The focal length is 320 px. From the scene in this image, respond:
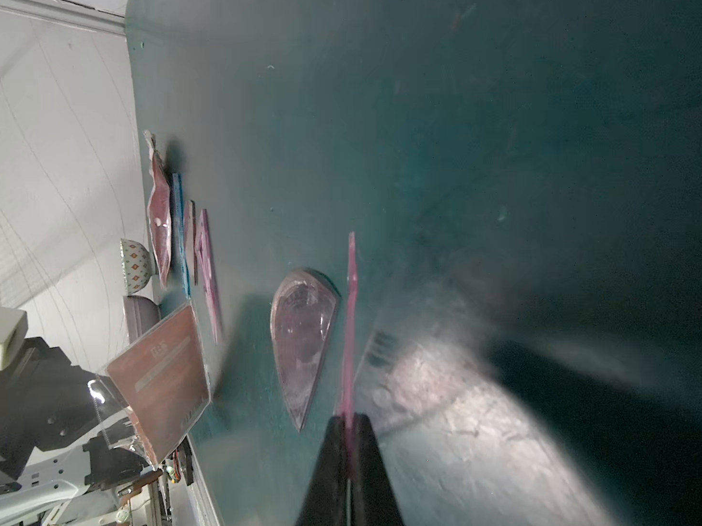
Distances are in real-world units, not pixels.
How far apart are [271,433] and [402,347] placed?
0.17 metres

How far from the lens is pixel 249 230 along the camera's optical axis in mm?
243

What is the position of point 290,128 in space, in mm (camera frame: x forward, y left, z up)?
(182, 35, 73)

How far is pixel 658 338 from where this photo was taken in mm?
73

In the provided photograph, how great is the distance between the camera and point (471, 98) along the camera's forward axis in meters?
0.10

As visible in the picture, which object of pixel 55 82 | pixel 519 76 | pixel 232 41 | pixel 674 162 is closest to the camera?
pixel 674 162

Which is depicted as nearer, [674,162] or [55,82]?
[674,162]

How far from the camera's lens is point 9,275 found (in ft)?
2.15

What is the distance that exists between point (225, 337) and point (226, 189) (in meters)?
0.13

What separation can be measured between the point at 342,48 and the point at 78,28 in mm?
840

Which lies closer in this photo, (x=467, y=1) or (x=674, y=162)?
(x=674, y=162)

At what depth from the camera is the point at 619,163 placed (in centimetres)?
7.4

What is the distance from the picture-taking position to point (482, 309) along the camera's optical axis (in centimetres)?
10.4

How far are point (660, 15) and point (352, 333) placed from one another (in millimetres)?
134

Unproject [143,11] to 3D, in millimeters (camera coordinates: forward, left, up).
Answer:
(524, 354, 400)

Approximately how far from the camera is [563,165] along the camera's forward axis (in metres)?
0.08

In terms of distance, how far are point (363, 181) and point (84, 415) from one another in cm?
32.7

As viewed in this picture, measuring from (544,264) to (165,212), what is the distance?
521mm

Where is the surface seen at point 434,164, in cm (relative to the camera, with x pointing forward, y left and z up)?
(11.1, -2.9, 3.2)

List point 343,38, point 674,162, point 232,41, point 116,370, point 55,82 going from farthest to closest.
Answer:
point 55,82 → point 116,370 → point 232,41 → point 343,38 → point 674,162

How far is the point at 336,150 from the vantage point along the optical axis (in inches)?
5.97

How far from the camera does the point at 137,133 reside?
0.73 meters

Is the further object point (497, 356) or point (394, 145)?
point (394, 145)
